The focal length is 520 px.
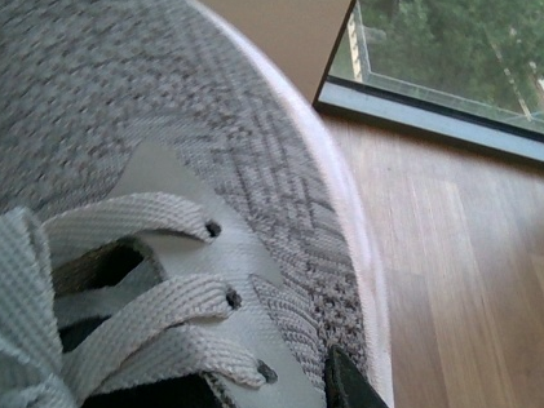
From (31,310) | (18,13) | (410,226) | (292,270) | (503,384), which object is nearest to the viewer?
(31,310)

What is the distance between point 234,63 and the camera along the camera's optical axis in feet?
0.392

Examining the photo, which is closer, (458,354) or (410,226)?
(458,354)

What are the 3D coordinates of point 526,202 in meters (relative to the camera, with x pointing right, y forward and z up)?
(0.523, 1.050, 0.004)

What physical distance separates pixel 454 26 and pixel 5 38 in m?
0.971

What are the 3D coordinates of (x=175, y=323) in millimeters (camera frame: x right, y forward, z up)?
(-13, 70, -16)

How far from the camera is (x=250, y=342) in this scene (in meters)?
0.075

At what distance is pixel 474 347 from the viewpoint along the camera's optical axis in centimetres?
72.5

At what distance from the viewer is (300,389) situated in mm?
75

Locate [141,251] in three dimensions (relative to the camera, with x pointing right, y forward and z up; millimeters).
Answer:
(-20, 80, -7)

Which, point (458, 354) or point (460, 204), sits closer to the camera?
point (458, 354)

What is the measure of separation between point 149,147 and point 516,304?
841mm

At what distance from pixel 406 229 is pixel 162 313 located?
0.832 metres

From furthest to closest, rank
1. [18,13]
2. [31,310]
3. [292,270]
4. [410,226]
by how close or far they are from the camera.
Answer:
[410,226]
[18,13]
[292,270]
[31,310]

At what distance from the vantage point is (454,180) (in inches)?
40.56

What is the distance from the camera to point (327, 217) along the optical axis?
0.108 meters

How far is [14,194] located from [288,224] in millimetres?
55

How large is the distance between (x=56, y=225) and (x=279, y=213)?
1.66 inches

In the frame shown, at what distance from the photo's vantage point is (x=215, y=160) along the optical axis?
10.4cm

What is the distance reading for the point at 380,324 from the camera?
117mm

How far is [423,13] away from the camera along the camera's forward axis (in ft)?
3.108

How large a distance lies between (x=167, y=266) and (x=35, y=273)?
1.8 centimetres
